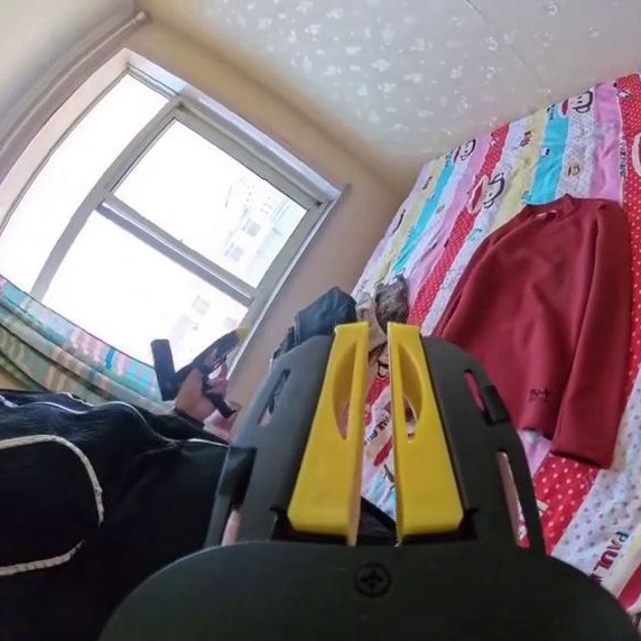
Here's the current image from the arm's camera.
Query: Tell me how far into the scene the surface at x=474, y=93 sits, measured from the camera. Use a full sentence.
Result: The surface at x=474, y=93 is at a depth of 1.13 meters.
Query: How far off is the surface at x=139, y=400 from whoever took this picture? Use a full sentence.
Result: Along the camera's viewing axis, the surface at x=139, y=400 is 1.57 meters out.
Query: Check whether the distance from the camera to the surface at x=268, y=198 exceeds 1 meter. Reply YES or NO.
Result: YES
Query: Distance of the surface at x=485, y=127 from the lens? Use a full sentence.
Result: From the look of it, the surface at x=485, y=127 is 1.25 meters from the camera.
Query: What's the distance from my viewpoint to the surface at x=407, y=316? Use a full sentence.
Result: From the viewpoint of this photo, the surface at x=407, y=316 is 1.05 meters away.
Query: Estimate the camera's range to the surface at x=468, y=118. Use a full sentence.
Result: The surface at x=468, y=118 sits 1.27 meters from the camera.
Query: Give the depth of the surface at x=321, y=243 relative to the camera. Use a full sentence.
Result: The depth of the surface at x=321, y=243 is 2.02 meters.
